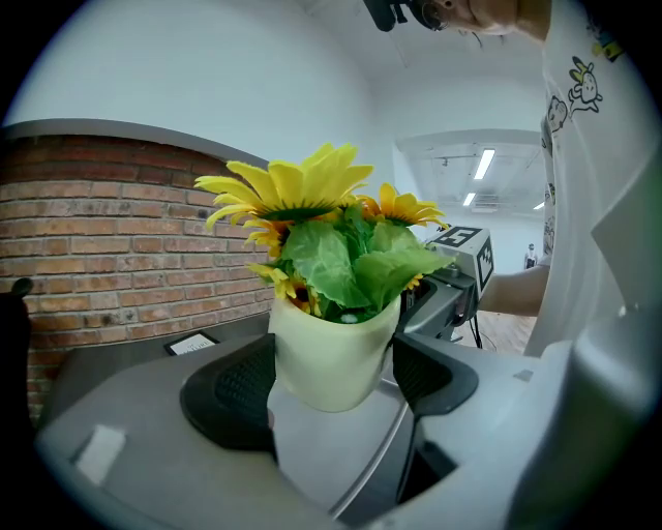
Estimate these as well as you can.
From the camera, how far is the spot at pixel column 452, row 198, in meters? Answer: 4.051 meters
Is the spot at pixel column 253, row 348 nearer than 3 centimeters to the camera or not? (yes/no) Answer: No
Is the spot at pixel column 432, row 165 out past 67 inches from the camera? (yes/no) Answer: Yes
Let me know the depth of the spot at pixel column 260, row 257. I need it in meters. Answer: 0.675 meters
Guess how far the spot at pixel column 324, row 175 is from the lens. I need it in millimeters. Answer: 60 millimeters
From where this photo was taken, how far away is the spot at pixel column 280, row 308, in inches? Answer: 3.0 inches
